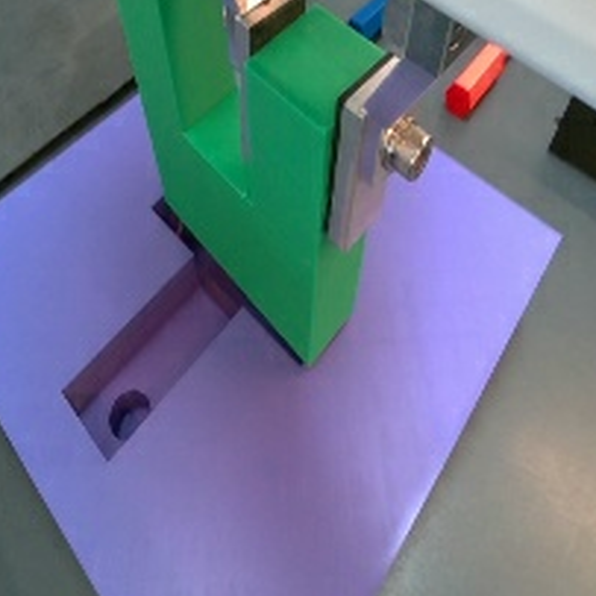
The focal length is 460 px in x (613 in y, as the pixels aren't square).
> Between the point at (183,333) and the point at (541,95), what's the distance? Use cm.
32.2 centimetres
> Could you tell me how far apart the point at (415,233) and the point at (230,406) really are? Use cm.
11.3 centimetres
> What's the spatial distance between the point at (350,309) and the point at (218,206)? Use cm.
6.5 centimetres
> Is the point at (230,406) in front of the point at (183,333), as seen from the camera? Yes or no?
yes
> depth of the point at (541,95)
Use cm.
37.1 centimetres
